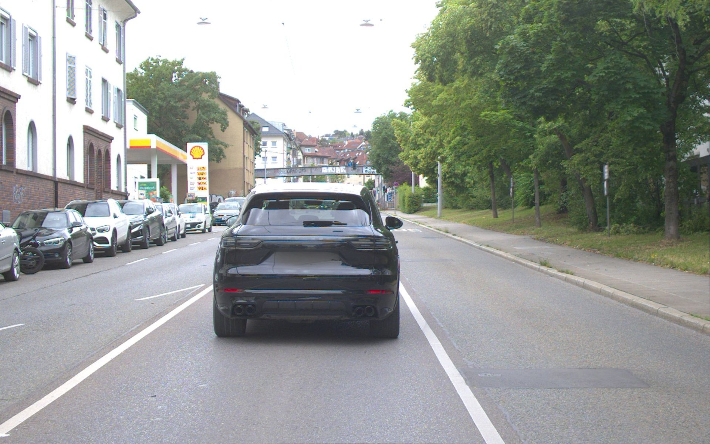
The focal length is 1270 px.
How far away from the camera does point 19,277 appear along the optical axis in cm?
2512

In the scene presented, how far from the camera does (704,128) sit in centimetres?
3494

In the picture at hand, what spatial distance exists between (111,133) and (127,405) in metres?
46.6

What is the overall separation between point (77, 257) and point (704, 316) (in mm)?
17882

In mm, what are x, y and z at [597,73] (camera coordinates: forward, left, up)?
(28277, -5474, 3190)

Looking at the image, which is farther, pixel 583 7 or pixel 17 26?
pixel 17 26

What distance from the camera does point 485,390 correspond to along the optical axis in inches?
400

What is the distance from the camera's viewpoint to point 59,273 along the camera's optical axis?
2660 centimetres

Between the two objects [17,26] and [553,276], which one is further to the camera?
[17,26]

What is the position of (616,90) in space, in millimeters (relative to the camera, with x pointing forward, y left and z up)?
(27362, -5706, 2730)

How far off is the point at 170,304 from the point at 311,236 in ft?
18.5

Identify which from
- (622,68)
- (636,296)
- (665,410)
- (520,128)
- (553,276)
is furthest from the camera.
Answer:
(520,128)

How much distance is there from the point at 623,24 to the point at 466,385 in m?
21.7

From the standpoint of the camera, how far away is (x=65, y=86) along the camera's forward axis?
153 feet

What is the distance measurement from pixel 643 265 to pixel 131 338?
14.5 metres

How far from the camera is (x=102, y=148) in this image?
53.7 meters

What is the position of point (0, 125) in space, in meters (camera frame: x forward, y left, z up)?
(38.18, 10.62, 2.76)

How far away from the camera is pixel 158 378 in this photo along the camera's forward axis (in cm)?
1063

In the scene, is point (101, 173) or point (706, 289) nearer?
point (706, 289)

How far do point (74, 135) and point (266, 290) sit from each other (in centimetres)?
3741

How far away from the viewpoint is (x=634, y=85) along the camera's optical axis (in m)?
27.0

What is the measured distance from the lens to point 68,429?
8325 millimetres

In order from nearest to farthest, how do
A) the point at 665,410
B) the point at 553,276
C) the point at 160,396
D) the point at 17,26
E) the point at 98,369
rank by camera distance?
the point at 665,410, the point at 160,396, the point at 98,369, the point at 553,276, the point at 17,26
